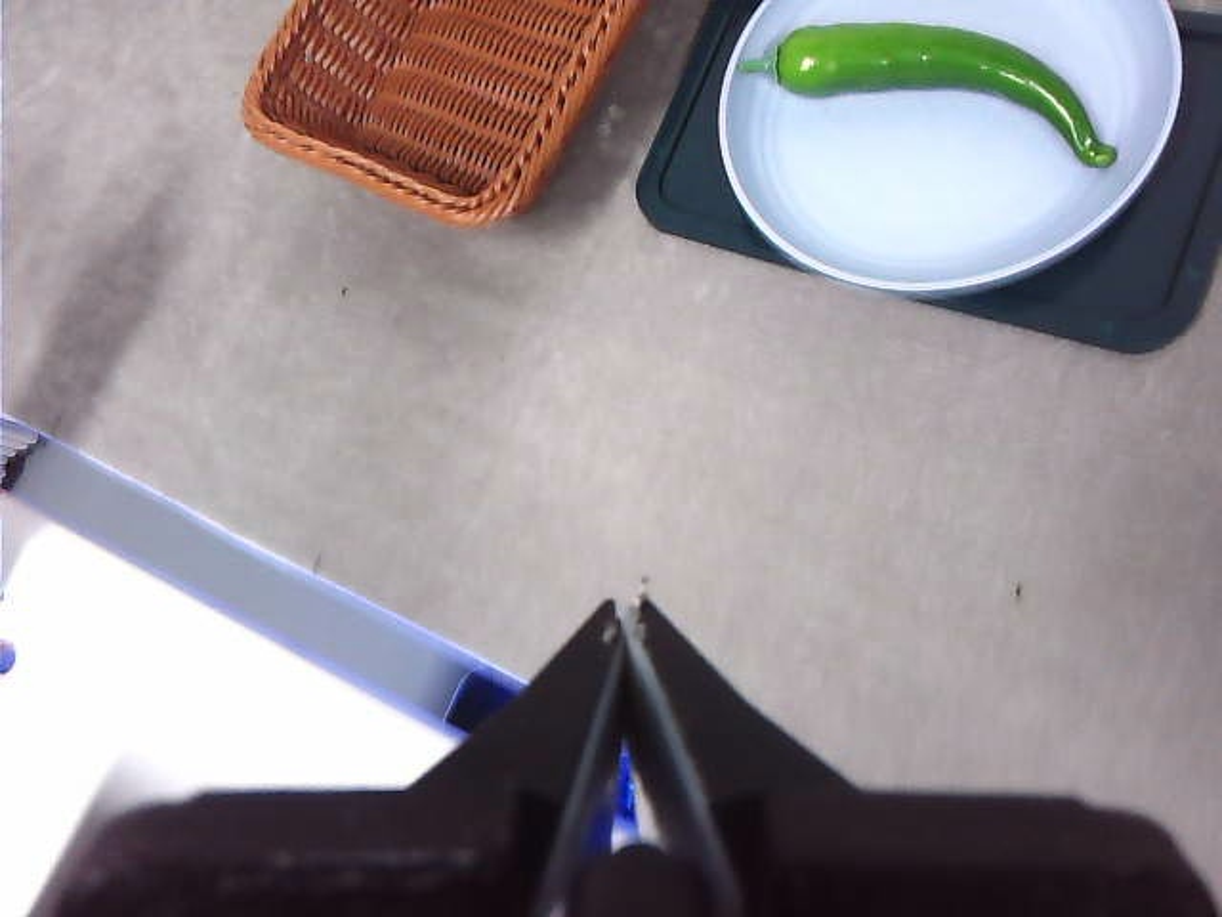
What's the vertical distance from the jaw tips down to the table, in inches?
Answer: About 10.9 inches
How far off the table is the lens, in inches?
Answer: About 15.7 inches
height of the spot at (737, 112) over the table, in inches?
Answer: About 0.9 inches
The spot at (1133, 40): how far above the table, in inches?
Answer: About 0.9 inches
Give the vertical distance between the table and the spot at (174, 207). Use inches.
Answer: About 0.0 inches
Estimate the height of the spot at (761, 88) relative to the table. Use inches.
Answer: About 0.7 inches
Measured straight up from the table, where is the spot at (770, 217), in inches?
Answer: About 0.7 inches
